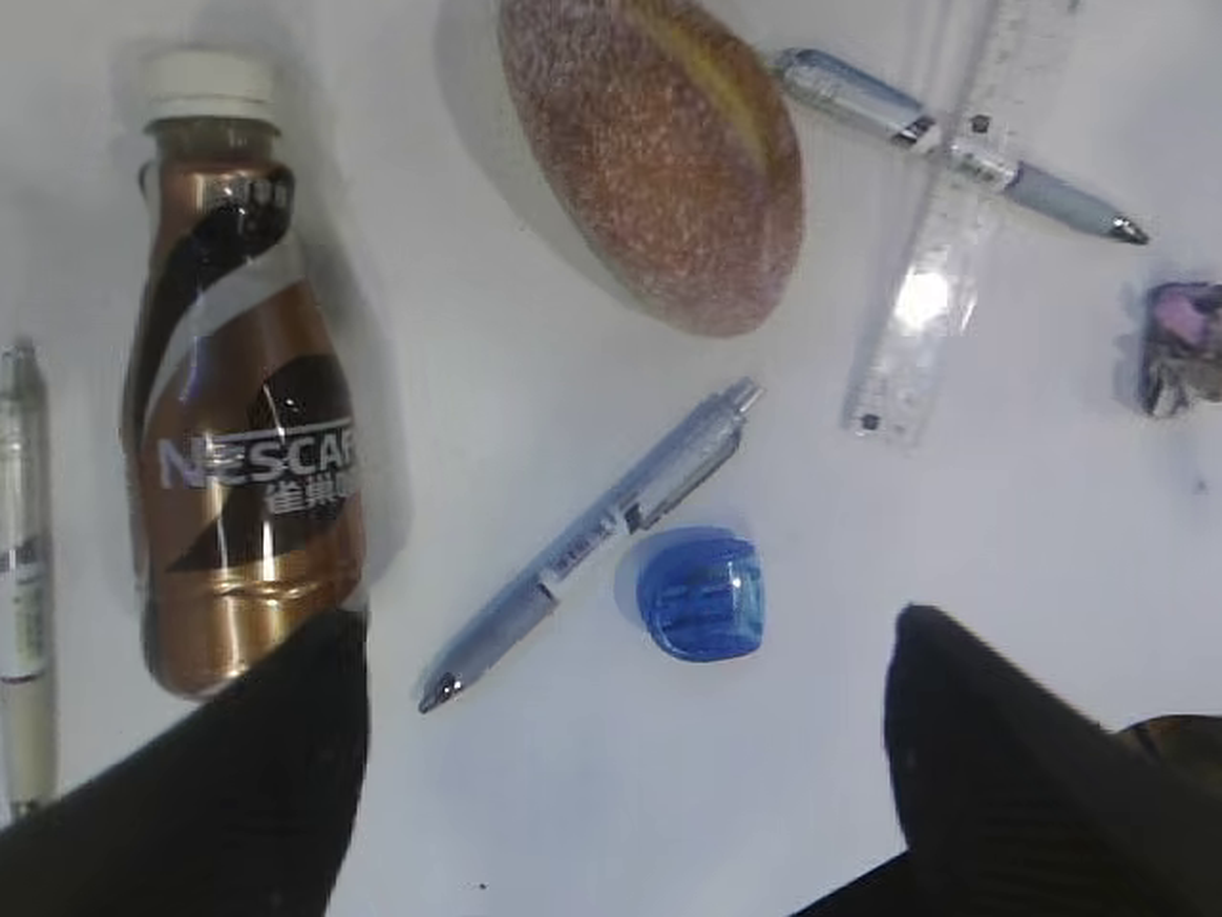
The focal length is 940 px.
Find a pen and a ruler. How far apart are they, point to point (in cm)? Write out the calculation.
Pen: pixel (592, 543), depth ≈ 29.1 cm
Ruler: pixel (955, 230), depth ≈ 30.2 cm
Offset across the image ≈ 15.2 cm
Depth offset = 30.2 - 29.1 = 1.1 cm
Straight-line distance = sqrt(offset across the image^2 + depth offset^2) = sqrt(15.2^2 + 1.1^2) = 15.2 cm
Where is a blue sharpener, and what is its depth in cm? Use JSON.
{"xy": [697, 593], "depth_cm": 29.2}
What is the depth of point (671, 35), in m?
0.228
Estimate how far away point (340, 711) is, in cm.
10.8
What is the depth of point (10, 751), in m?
0.276
